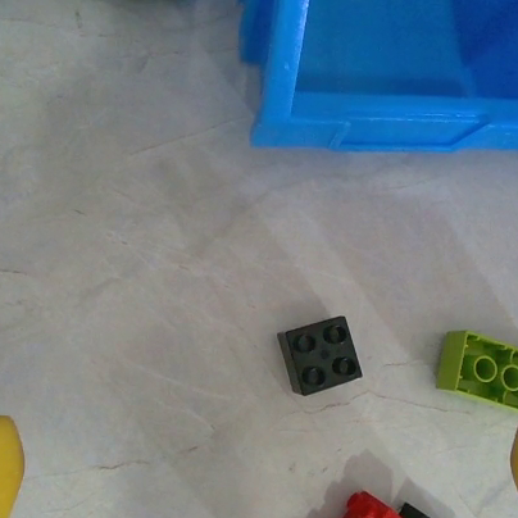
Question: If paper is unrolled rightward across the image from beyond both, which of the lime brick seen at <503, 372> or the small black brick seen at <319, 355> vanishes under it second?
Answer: The lime brick.

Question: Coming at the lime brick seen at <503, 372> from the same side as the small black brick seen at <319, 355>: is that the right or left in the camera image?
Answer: Left.

